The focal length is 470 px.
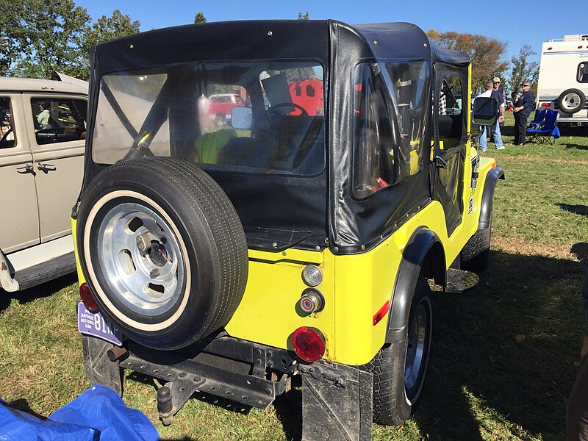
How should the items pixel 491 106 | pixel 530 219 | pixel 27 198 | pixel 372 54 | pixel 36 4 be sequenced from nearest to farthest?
pixel 372 54 < pixel 491 106 < pixel 27 198 < pixel 530 219 < pixel 36 4

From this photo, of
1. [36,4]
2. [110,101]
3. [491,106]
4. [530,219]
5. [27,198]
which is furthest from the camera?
[36,4]

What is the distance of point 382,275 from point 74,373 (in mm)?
2469

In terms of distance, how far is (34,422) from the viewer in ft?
5.89

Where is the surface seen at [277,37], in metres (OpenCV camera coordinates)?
(-0.08, -0.84, 2.17)

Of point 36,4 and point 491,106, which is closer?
point 491,106

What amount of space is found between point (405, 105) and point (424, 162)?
45 cm

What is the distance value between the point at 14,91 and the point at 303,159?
3447 millimetres

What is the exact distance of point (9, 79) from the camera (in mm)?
4434

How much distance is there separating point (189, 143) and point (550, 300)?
12.0 feet

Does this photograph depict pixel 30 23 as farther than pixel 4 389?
Yes

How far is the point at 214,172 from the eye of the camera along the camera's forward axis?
2418 millimetres

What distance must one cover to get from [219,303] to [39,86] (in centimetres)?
368

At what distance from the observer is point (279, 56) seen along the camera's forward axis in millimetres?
2199

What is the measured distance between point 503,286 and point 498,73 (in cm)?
5369

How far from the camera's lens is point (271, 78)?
2.30 metres

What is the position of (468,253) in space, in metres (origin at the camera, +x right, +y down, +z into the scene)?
(1.78, 0.33, 4.81)

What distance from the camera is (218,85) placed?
95.5 inches

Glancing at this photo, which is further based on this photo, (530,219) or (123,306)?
(530,219)

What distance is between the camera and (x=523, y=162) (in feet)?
39.1

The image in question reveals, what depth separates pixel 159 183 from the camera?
2.03 m

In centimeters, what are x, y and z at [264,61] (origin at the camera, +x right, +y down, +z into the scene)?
(-14, -76, 226)

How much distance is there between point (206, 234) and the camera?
2002 millimetres
